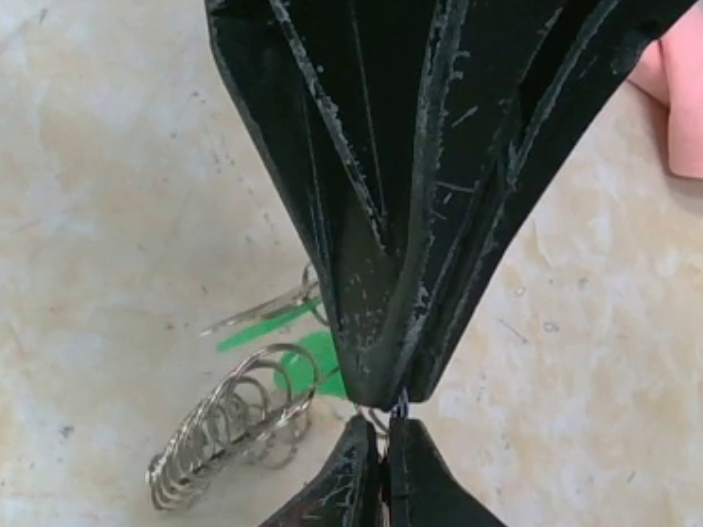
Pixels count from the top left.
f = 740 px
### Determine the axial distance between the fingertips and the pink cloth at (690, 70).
0.313 metres

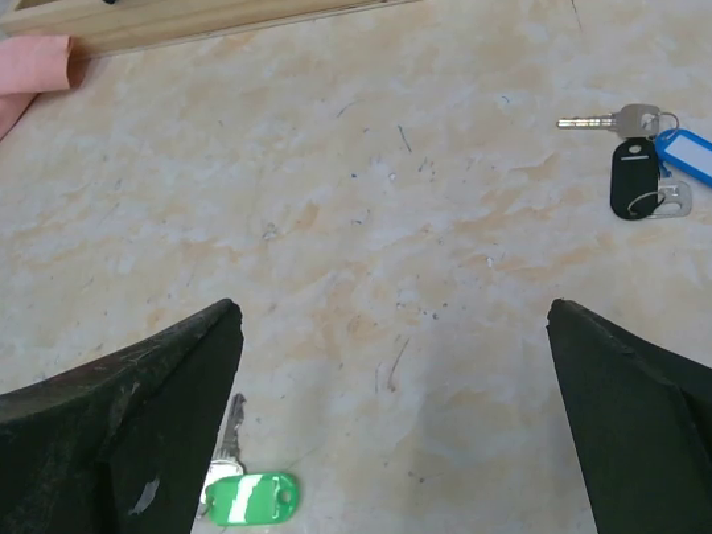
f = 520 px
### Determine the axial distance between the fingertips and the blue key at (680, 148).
0.120 metres

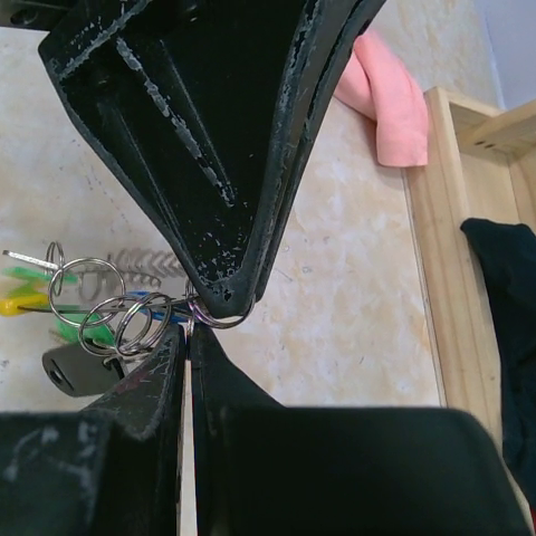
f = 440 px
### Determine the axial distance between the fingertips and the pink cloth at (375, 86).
0.303 metres

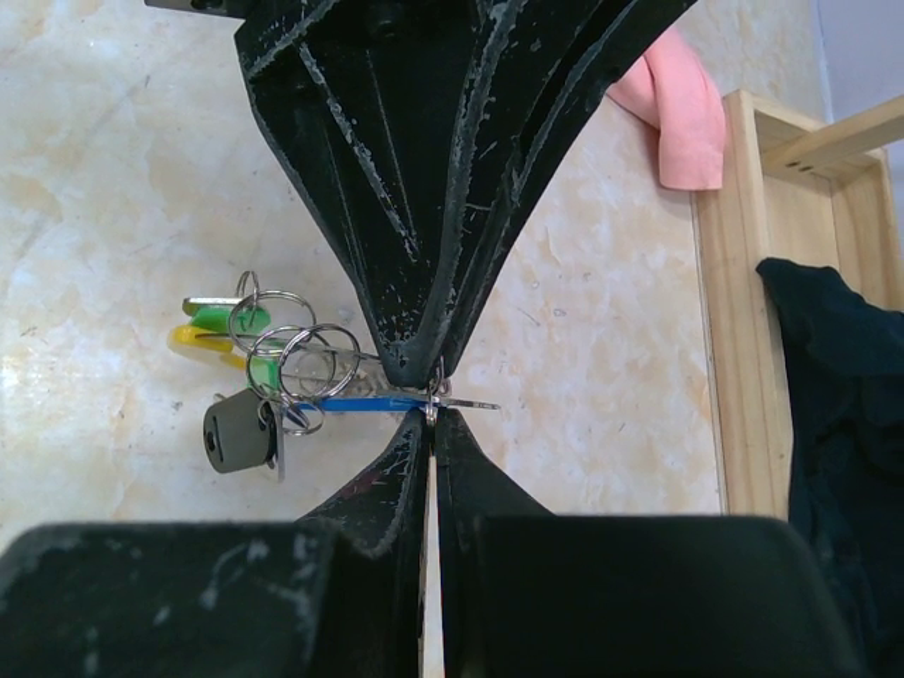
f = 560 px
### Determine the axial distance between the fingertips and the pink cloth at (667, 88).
0.315 metres

